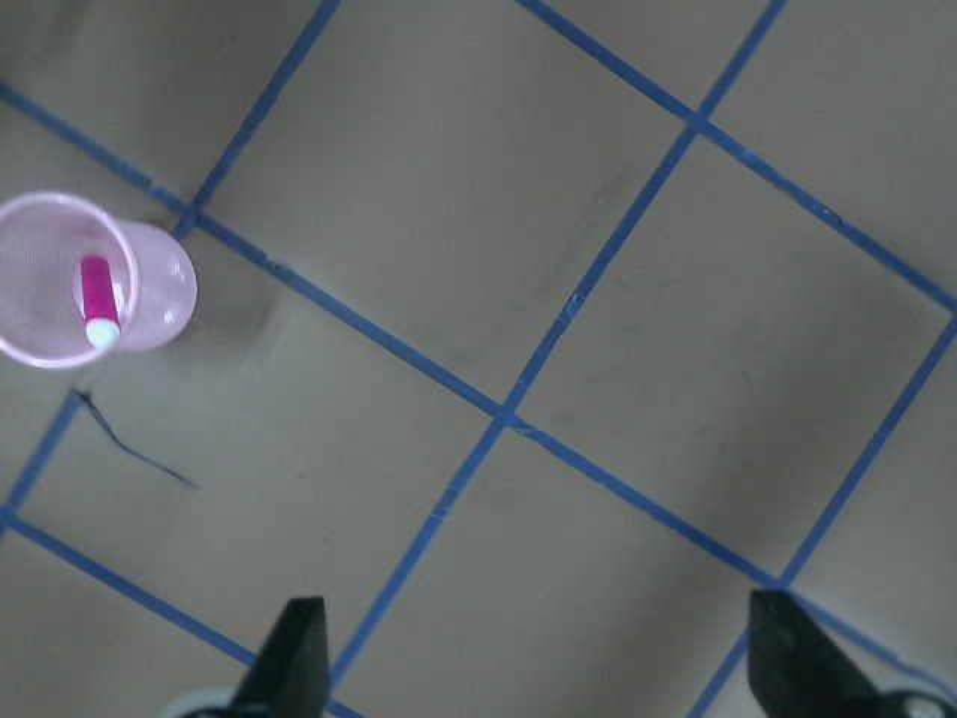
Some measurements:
> If the end effector travels 30 centimetres straight along where it's pointed, does it stop short of the pink pen?
no
> Which direction, up or down in its own view, must the hand go to point right at the pink pen? Reply in plain English.
Camera frame says up.
> How much do the fingers need to go left or right to get in line with the pink pen? Reply in plain English.
Should be 20.8 centimetres to the left.
